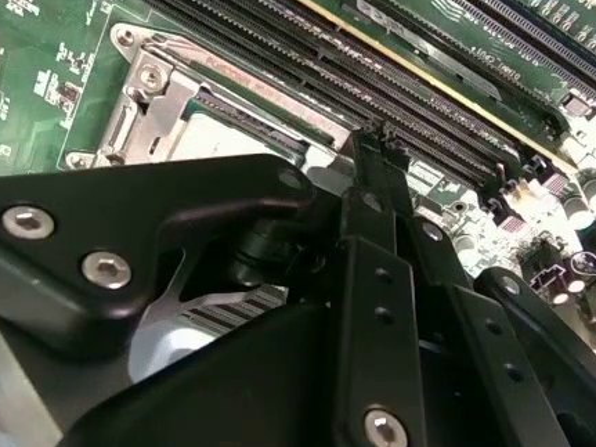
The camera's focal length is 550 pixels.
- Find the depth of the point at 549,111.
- I'd estimate 16.2 cm.
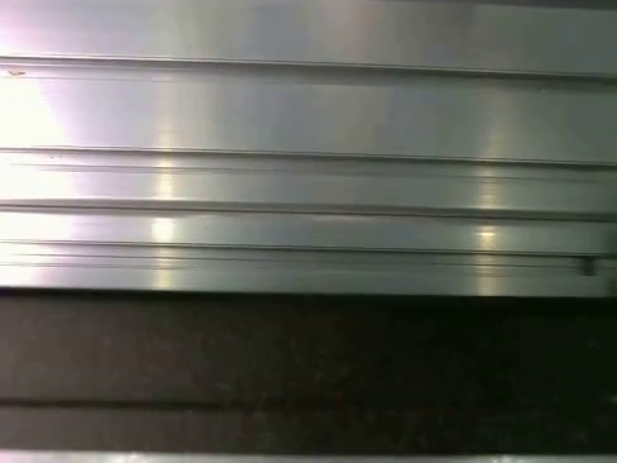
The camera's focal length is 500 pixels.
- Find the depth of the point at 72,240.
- I'd estimate 23.4 cm.
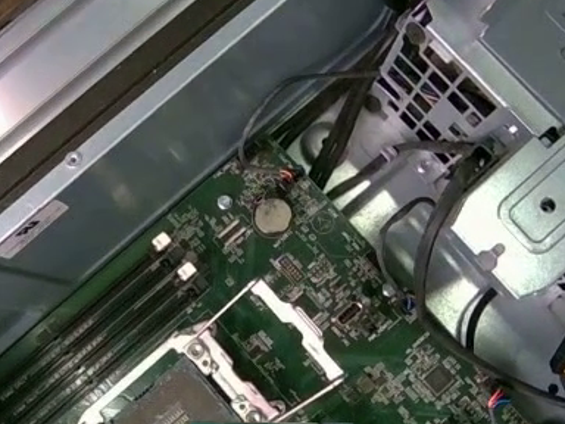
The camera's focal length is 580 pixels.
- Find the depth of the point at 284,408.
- I'd estimate 30.3 cm.
